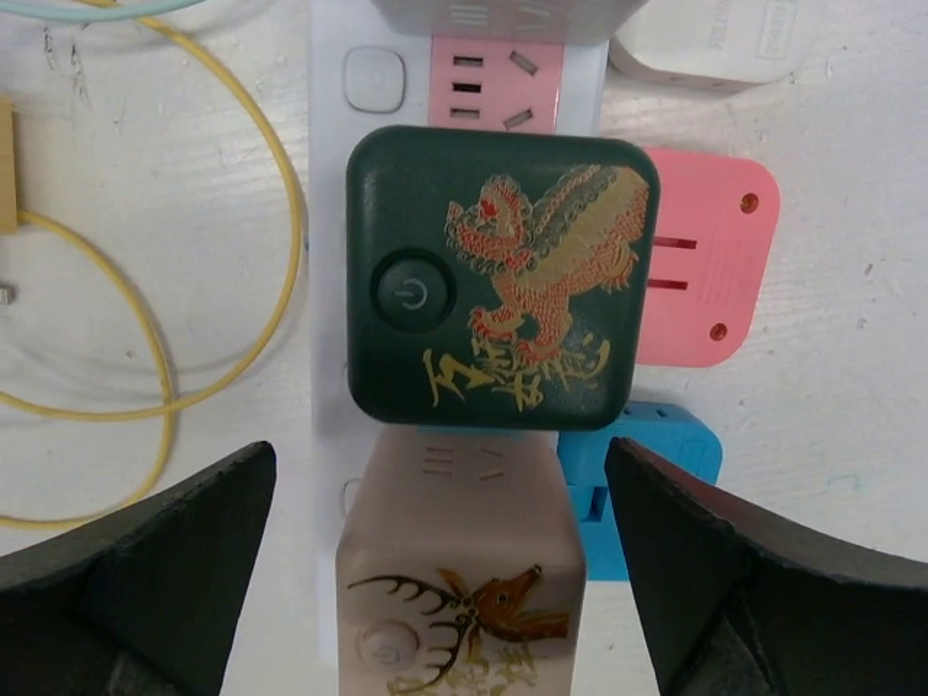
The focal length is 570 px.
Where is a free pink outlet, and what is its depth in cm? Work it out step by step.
Location: (492, 80)
Endpoints: (430, 80), (559, 89)
Size in pixels = sqrt((559 - 430)^2 + (89 - 80)^2) = 129 px
Actual size: about 3.3 cm
Depth = focal length * actual size / size in pixels = 570 * 3.3 / 129 = 14.6 cm
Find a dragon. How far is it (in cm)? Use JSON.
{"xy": [500, 277], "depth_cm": 10.0}
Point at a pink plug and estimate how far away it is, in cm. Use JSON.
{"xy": [702, 277], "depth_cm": 17.0}
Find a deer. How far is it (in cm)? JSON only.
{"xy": [457, 583], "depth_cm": 12.1}
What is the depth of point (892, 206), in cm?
18.1
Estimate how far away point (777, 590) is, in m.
0.07
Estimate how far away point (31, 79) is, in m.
0.17
